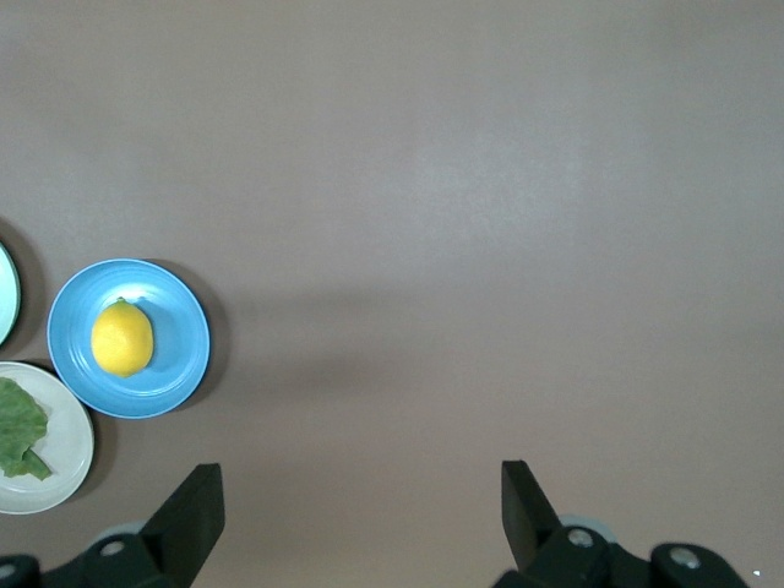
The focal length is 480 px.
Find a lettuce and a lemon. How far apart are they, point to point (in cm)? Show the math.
Lettuce: pixel (16, 430), depth ≈ 59.6 cm
Lemon: pixel (121, 339), depth ≈ 53.5 cm
Gap across the image ≈ 20.8 cm
Depth gap = 59.6 − 53.5 = 6.1 cm
Total distance = √(gap across the image² + depth gap²) = √(20.8² + 6.1²) = 21.7 cm
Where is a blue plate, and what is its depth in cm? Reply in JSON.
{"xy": [186, 355], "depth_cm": 58.8}
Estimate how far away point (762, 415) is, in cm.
59.9
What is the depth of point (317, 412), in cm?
60.8
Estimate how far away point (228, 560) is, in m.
0.631
